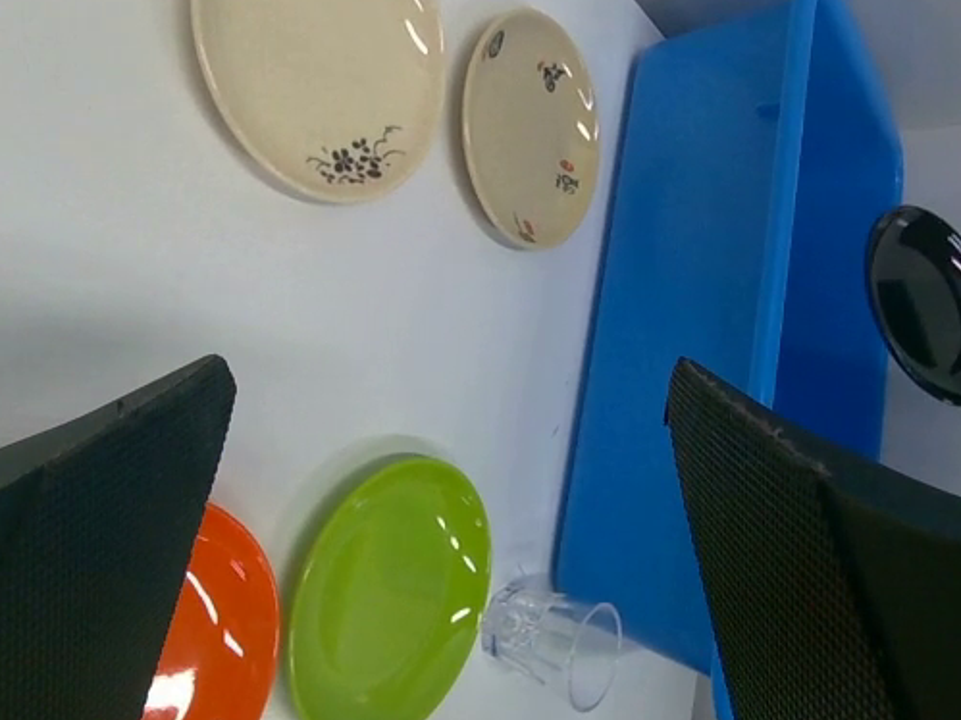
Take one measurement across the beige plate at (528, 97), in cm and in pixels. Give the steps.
Physical size ≈ 14.9 cm
Opposite edges: (530, 10), (530, 247)
Apparent size = 247 - 10 = 237 px
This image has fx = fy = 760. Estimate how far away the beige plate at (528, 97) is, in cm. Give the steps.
Depth = focal length × physical size / apparent size = 760 × 14.9 / 237 = 47.8 cm
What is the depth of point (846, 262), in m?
0.775
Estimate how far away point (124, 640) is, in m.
0.103
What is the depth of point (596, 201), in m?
0.573
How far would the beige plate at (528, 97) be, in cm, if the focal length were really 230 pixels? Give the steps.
Depth = focal length × physical size / apparent size = 230 × 14.9 / 237 = 14.5 cm
